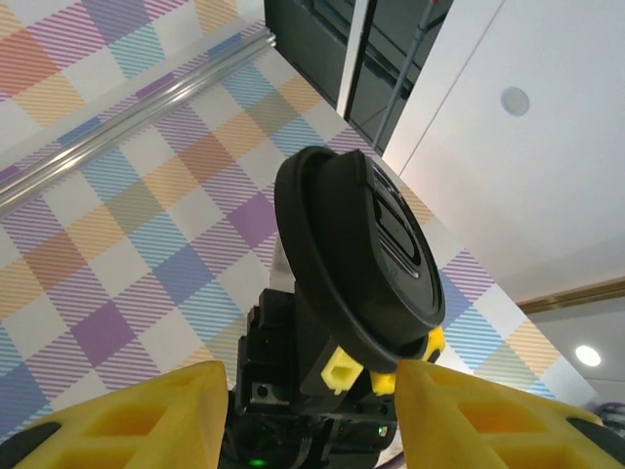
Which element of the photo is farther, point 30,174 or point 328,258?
point 30,174

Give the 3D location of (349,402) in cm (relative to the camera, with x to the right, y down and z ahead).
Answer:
(2.2, 8.6, 19.9)

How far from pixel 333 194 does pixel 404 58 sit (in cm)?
264.4

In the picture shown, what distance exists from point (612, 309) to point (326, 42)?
2467 millimetres

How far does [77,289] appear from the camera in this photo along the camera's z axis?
719 millimetres

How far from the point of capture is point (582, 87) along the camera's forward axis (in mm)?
1438

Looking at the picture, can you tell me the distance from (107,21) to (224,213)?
1.237ft

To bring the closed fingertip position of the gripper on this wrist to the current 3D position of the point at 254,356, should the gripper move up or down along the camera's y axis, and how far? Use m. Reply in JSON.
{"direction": "down", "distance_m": 0.028}

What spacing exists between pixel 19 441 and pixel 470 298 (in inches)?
30.36

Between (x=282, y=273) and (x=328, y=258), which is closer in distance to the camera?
(x=328, y=258)

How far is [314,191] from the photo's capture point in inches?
4.96

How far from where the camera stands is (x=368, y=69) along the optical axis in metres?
2.786

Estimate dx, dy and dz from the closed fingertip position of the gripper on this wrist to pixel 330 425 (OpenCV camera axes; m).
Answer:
(0.015, 0.096, 0.170)

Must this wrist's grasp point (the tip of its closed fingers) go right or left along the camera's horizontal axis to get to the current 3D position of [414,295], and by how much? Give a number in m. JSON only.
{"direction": "right", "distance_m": 0.034}

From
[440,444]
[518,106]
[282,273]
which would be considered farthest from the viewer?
[518,106]

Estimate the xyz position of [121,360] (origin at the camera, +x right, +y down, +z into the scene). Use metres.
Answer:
(-0.334, 0.224, 0.686)

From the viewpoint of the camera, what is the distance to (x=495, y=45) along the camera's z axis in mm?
1642

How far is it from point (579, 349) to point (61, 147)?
2.746 meters

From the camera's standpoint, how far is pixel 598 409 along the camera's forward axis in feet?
2.250

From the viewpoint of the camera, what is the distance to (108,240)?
0.749 meters

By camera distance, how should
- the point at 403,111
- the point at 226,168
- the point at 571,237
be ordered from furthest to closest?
the point at 403,111 > the point at 571,237 > the point at 226,168

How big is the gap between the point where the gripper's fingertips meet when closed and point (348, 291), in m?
0.029

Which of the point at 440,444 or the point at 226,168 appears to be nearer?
the point at 440,444

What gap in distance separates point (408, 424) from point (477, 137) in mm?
2234

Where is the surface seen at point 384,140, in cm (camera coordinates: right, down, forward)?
(62.9, -77.9, 312.4)

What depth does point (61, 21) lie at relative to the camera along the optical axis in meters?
0.574

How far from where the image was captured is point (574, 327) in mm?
2208
